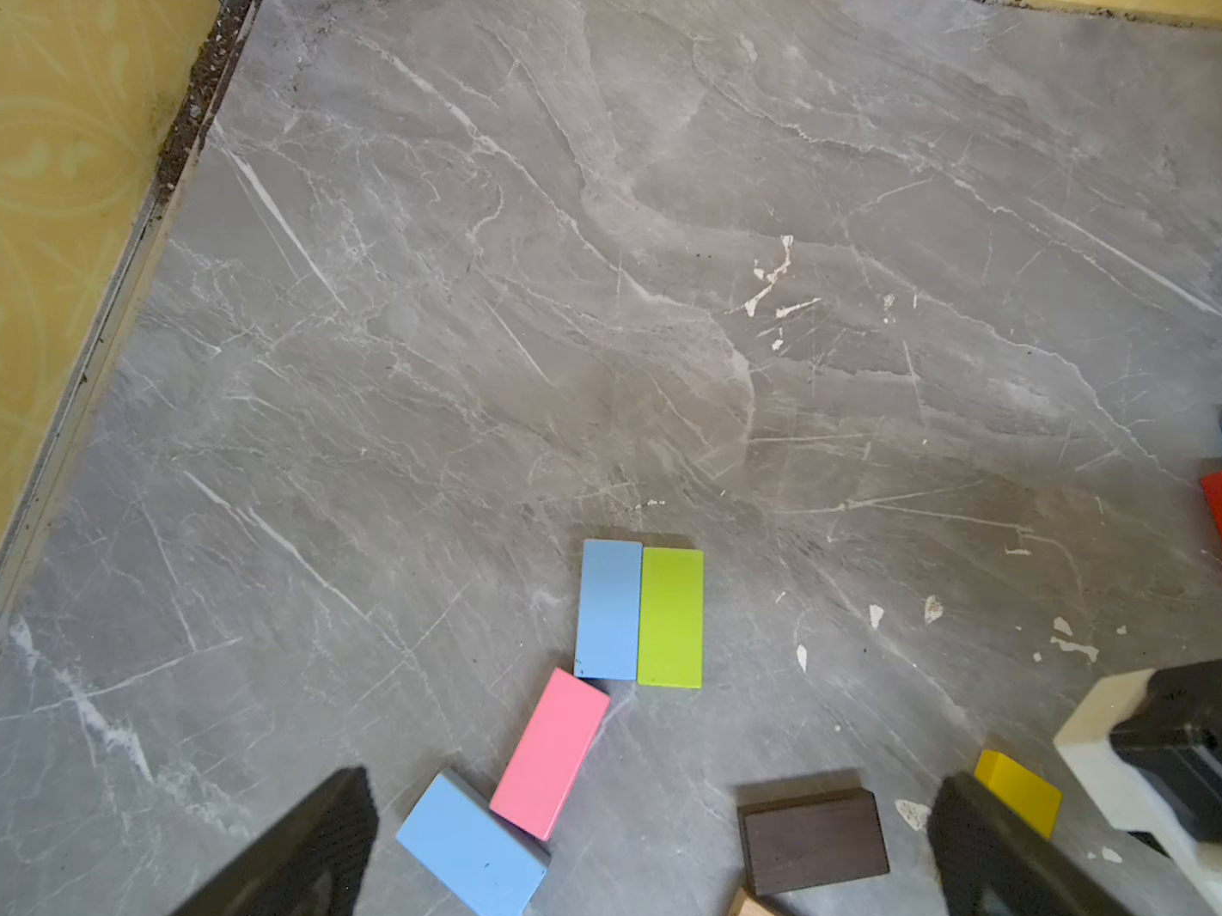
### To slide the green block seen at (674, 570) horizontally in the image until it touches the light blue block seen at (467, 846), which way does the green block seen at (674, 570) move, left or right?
Left

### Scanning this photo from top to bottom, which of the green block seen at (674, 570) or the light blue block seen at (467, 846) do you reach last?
The light blue block

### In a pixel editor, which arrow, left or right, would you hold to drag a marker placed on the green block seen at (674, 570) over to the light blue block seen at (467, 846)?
Left

